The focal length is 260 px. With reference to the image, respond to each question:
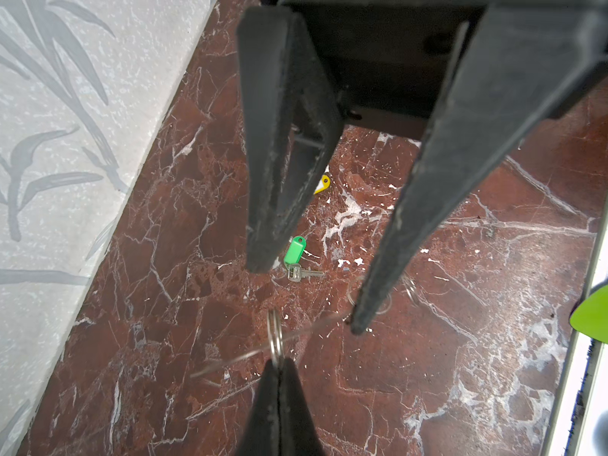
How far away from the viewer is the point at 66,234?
1.524ft

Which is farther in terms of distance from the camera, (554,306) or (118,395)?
(118,395)

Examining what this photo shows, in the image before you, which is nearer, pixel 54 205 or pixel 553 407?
pixel 553 407

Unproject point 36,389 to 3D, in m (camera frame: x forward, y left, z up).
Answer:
(0.479, 0.552, -0.311)

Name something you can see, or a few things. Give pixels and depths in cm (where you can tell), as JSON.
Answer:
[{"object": "green-tagged key", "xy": [295, 252], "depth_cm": 38.5}, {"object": "yellow tag", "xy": [323, 185]}, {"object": "small wire ring", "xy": [274, 333]}]

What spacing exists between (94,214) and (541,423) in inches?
29.27

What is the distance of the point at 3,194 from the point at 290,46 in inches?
22.41

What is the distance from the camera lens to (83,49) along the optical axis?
41.5 centimetres

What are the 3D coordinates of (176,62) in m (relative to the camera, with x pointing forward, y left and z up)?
(0.564, 0.296, 0.358)

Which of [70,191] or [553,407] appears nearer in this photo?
[553,407]

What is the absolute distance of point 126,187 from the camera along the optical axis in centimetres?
54.2

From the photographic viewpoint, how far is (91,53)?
1.397 feet

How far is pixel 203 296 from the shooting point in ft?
1.364

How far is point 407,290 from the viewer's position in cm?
33.8

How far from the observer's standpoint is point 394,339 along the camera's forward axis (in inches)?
12.97

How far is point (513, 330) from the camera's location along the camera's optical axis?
30.2 centimetres

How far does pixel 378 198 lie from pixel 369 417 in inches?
10.26

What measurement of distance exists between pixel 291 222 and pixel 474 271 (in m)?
0.301
